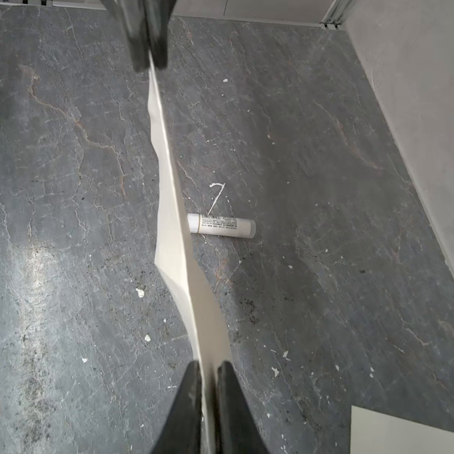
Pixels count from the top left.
Q: remaining fingertip advance to the small white cylindrical glue-stick tube at 221,225 in millimeters? Just the number.
A: 252
Q: how much to nudge the hand left or right for the cream-white rectangular paper envelope at 414,436
Answer in millimeters. Just the number. Count right as positive.
A: +274
Q: is the small white cylindrical glue-stick tube at 221,225 left of the jaws
A: no
Q: What's the camera depth reading for the cream-white rectangular paper envelope at 414,436 in millimeters? Just the number.
A: 337
Q: As seen by the hand camera, should the hand move up or down to line up on the cream-white rectangular paper envelope at 414,436?
A: down
